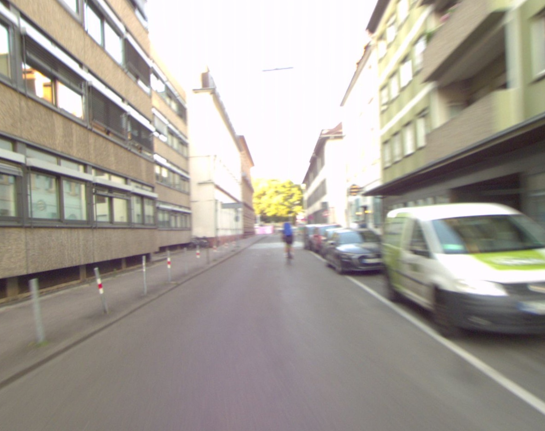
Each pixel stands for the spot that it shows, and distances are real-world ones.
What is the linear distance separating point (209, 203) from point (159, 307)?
91.7 feet

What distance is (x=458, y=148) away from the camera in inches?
493

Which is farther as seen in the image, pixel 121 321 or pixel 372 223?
pixel 372 223

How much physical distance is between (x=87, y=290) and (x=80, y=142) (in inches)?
172

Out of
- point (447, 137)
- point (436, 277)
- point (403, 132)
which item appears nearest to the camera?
point (436, 277)

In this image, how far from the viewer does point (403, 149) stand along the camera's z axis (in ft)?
63.8

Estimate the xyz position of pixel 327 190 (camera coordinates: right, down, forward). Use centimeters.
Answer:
(643, -282, 4968)

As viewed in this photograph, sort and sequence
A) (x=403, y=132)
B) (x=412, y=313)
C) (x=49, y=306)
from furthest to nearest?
1. (x=403, y=132)
2. (x=49, y=306)
3. (x=412, y=313)

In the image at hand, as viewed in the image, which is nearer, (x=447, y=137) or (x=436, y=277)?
(x=436, y=277)

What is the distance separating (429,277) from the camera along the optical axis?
592 centimetres

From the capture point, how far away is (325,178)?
175 ft

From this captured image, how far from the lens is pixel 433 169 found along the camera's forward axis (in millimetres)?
12725

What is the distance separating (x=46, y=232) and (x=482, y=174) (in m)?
11.6

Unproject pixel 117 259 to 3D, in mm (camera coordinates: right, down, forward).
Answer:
(-5473, 1553, 14391)

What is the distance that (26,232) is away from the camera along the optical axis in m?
9.20

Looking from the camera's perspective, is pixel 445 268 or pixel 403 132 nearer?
pixel 445 268

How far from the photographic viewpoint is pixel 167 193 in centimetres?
2887

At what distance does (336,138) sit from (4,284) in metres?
42.5

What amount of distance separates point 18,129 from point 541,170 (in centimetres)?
1157

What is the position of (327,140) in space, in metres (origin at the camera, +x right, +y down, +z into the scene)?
(6.20, -8.48, 48.49)

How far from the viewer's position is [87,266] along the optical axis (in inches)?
475

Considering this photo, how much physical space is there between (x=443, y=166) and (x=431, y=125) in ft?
15.0

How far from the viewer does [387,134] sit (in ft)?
73.1
